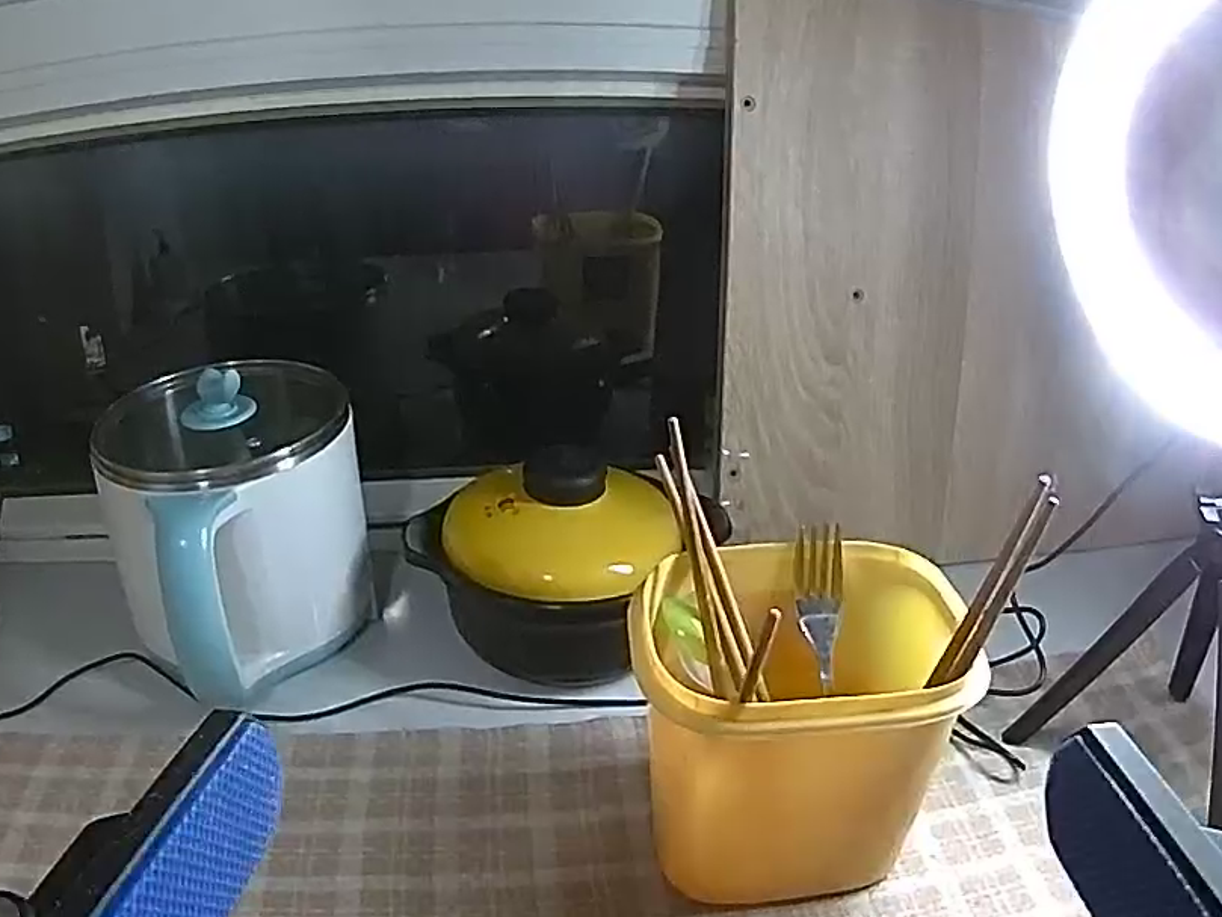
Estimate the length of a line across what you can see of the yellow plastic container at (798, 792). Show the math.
True span ≈ 13.5 cm
Edge pixels: (648, 737), (981, 696)
Span in pixels = √((981 − 648)² + (737 − 696)²) = 336 px
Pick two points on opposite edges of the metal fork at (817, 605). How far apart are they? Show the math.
True span ≈ 6.8 cm
Edge pixels: (817, 526), (817, 666)
Span in pixels = 666 − 526 = 140 px
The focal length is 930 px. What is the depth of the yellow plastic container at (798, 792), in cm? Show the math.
Depth = focal length × true span ÷ span in pixels = 930 × 13.5 ÷ 336 = 37.4 cm
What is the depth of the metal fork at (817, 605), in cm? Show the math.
Depth = focal length × true span ÷ span in pixels = 930 × 6.8 ÷ 140 = 45.2 cm
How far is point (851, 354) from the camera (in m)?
0.617
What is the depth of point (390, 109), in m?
0.583
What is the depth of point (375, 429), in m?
0.708
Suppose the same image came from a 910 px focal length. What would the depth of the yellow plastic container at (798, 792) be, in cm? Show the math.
Depth = focal length × true span ÷ span in pixels = 910 × 13.5 ÷ 336 = 36.6 cm
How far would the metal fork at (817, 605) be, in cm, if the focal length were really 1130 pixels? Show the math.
Depth = focal length × true span ÷ span in pixels = 1130 × 6.8 ÷ 140 = 54.9 cm
